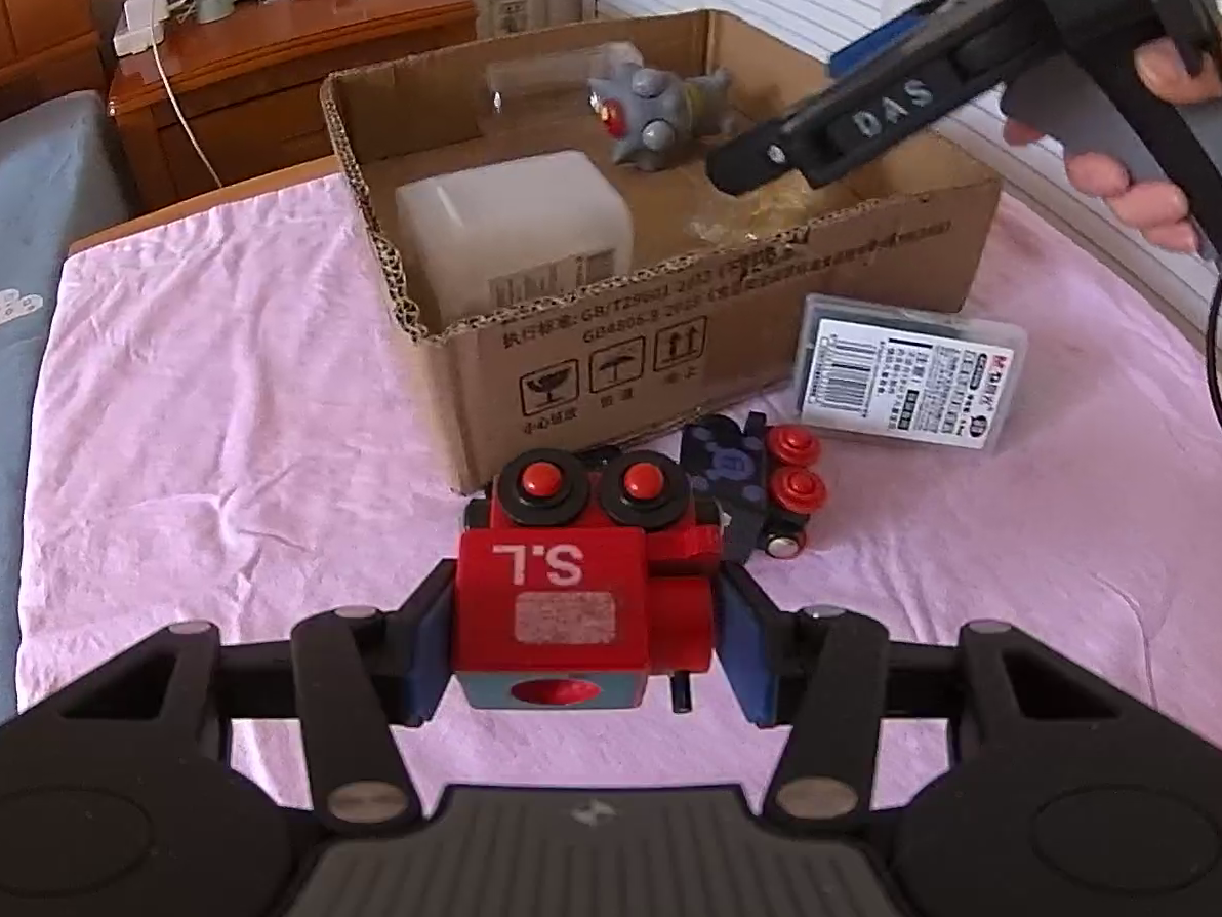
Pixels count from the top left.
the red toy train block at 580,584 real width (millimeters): 46
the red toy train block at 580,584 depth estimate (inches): 5.2
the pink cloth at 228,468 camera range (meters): 0.282
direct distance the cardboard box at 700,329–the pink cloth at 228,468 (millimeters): 191
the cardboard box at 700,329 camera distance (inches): 10.3
